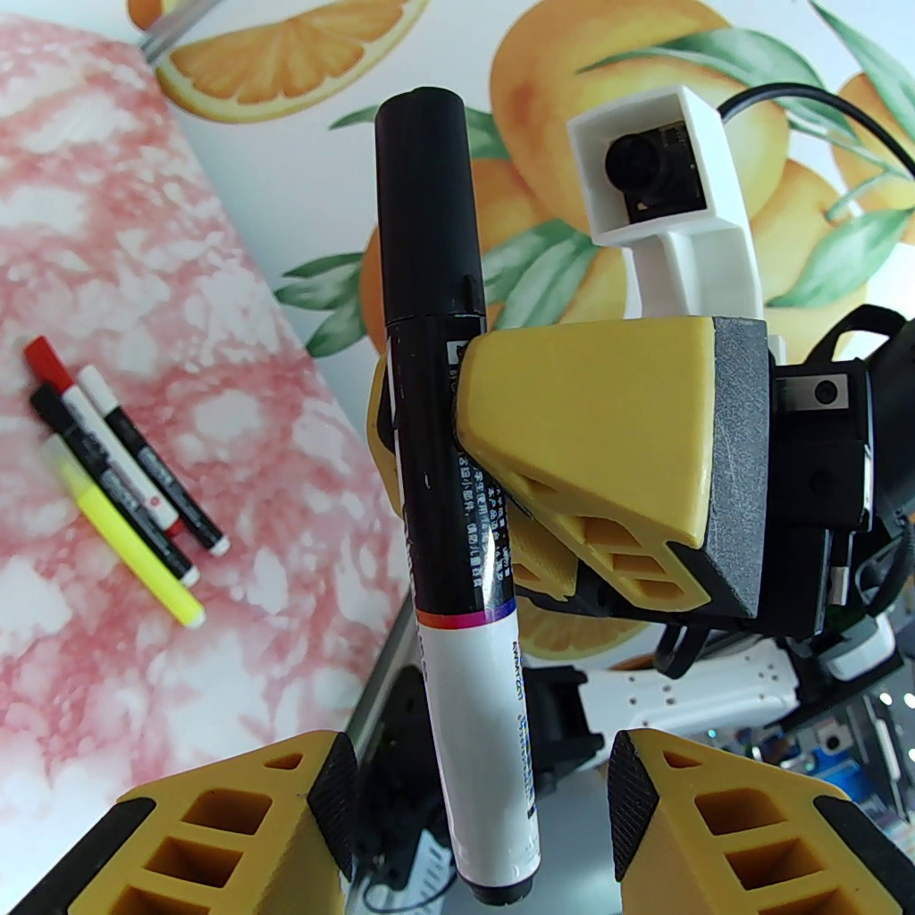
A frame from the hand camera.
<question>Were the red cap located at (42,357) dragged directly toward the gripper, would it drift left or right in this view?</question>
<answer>Right.</answer>
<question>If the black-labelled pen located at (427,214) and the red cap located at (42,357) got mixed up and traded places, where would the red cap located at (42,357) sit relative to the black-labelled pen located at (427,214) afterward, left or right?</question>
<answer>Right.</answer>
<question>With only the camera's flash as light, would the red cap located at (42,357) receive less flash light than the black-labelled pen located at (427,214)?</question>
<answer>Yes.</answer>
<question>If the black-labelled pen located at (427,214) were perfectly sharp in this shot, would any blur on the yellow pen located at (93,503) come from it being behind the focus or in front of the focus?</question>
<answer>Behind the focus.</answer>
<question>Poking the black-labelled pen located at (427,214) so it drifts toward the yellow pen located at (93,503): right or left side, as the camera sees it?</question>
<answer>Right.</answer>
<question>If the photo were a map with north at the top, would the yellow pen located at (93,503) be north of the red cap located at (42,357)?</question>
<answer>No.</answer>
